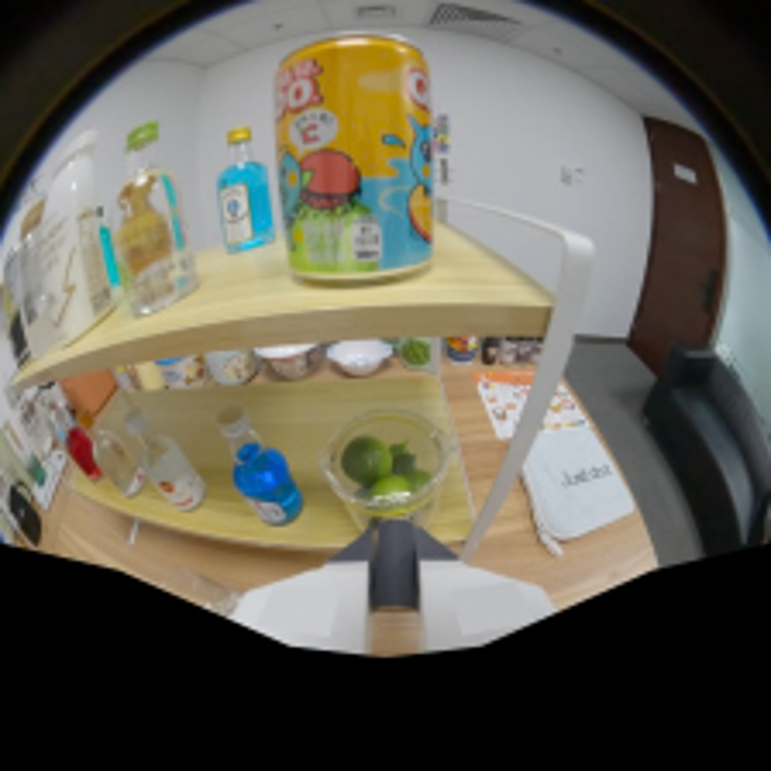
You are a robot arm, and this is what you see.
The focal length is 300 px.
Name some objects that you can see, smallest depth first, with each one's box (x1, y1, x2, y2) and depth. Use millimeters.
1. clear glass bottle: [217, 127, 275, 255], 147 mm
2. clear glass bottle: [217, 406, 303, 527], 170 mm
3. clear glass bottle: [124, 410, 207, 513], 171 mm
4. white drawstring bag: [523, 427, 637, 554], 361 mm
5. white bowl: [255, 344, 324, 379], 544 mm
6. white bowl: [327, 341, 392, 375], 613 mm

